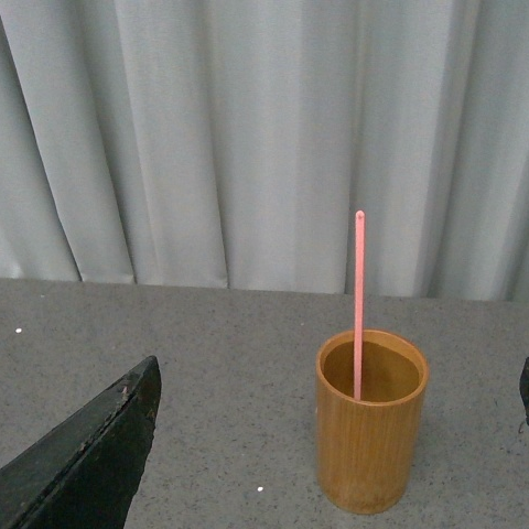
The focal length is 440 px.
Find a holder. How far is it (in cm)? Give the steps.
Position in the image: (371, 423)
Edges: (317, 421), (419, 421)
Apparent size = 419 - 317 = 102 px
True size ≈ 7.5 cm
Depth = focal length × true size / apparent size = 440 × 7.5 / 102 = 32.4 cm
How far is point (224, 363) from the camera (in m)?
0.512
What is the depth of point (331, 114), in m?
0.517
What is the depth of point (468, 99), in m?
0.537
